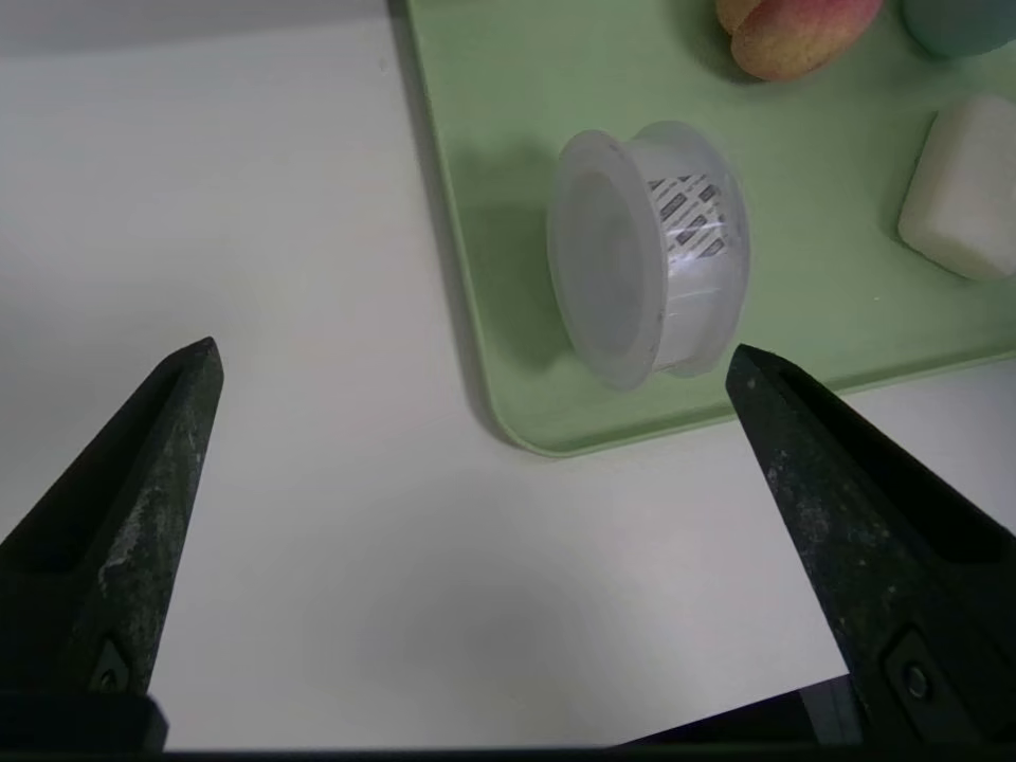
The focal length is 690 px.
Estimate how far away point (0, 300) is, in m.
0.29
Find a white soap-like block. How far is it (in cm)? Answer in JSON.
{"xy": [985, 173], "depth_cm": 34.9}
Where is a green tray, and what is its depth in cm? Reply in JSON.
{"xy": [543, 70], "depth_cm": 34.0}
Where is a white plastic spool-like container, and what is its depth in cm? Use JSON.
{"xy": [647, 220], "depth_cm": 23.6}
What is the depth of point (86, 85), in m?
0.30
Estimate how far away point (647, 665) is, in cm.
32.8
